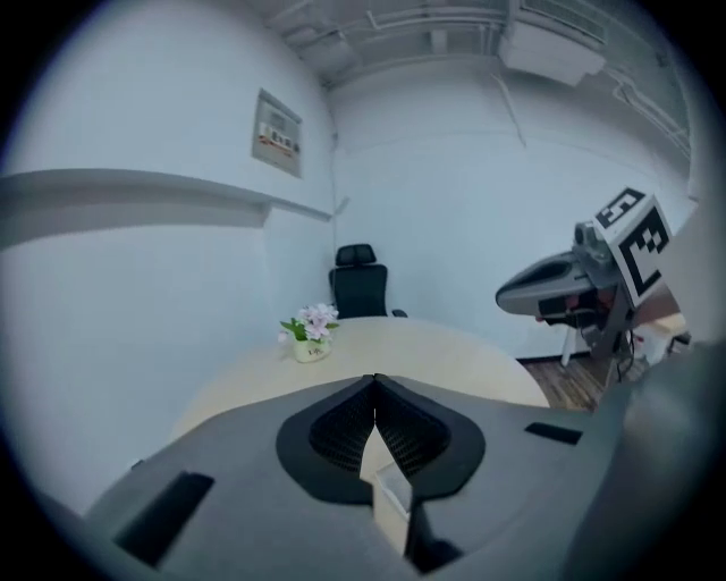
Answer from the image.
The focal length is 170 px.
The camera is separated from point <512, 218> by 110 cm.
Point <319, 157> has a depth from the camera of 126 cm.
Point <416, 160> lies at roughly 124 cm from the camera.
